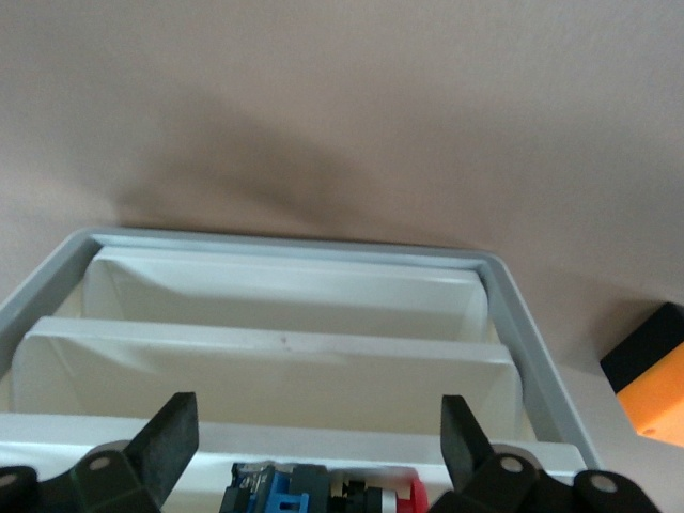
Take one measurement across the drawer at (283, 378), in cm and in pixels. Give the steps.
True span ≈ 25.1 cm
Edge pixels: (13, 364), (520, 391)
Span in the image = √((520 − 13)² + (391 − 364)²) = 508 px
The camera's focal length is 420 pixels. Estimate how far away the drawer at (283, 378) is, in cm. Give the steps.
Depth = focal length × true span ÷ span in the image = 420 × 25.1 ÷ 508 = 20.8 cm
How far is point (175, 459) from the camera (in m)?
0.13
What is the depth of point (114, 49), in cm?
21.8
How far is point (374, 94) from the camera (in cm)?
22.5
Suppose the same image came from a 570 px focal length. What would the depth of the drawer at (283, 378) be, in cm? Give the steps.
Depth = focal length × true span ÷ span in the image = 570 × 25.1 ÷ 508 = 28.2 cm
